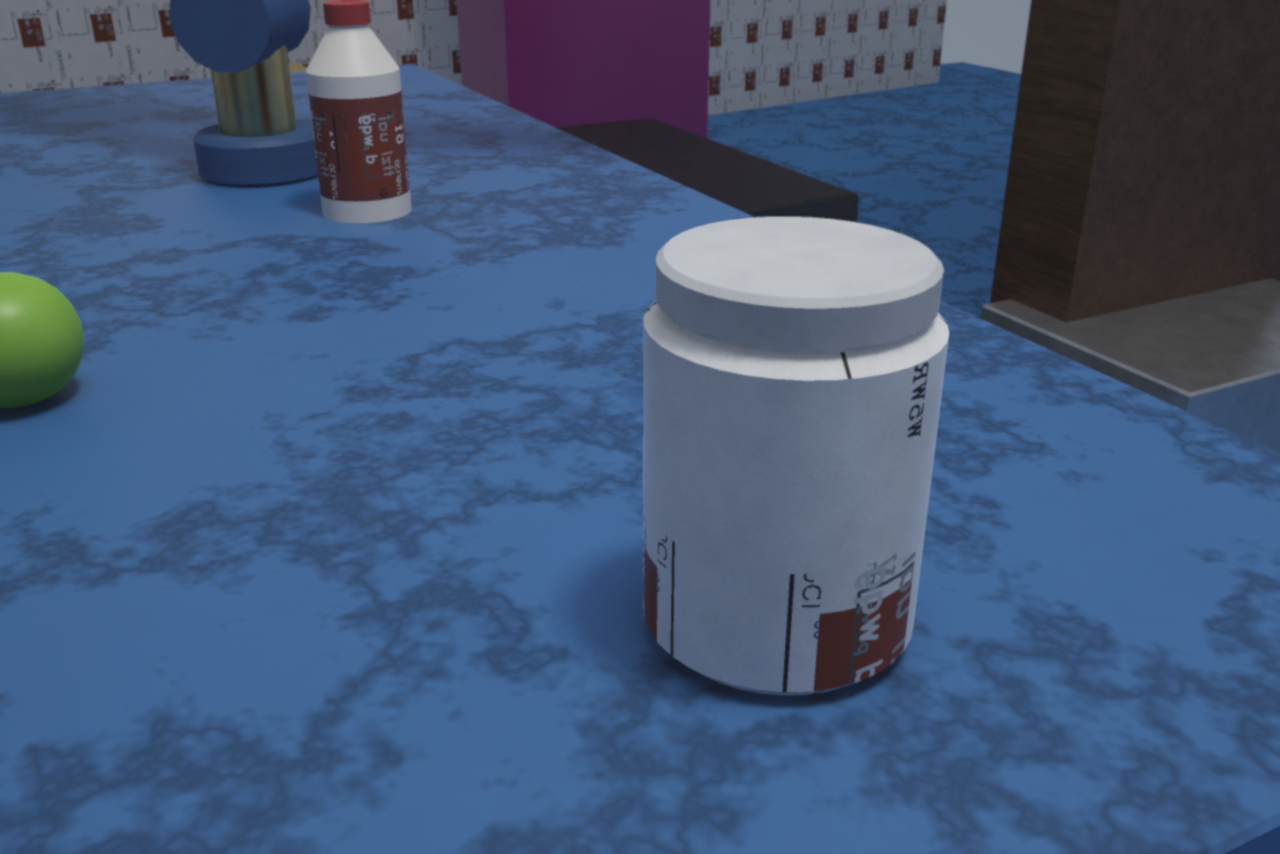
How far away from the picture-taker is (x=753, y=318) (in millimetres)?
296

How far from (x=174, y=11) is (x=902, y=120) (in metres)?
4.399

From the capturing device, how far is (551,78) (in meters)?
3.027

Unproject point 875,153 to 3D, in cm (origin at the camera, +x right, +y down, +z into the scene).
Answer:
(87.1, -101.2, 432.4)

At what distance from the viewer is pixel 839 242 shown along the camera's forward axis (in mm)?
335

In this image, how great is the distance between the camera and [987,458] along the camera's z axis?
0.485 meters

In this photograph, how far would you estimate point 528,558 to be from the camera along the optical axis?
41.5 cm

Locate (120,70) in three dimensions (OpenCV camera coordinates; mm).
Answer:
(-1600, -1098, 3601)

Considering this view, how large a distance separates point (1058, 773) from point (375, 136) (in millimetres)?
623

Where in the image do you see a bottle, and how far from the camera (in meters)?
(357, 120), 0.776 meters

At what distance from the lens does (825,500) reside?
31.1 cm

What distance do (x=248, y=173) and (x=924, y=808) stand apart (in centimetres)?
74.8

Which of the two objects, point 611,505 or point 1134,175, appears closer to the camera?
point 611,505

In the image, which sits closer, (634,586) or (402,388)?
(634,586)

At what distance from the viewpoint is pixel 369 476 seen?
1.544 feet

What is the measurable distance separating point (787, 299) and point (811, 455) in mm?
42

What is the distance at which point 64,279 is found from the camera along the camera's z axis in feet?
2.282

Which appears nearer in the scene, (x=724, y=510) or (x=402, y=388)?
(x=724, y=510)
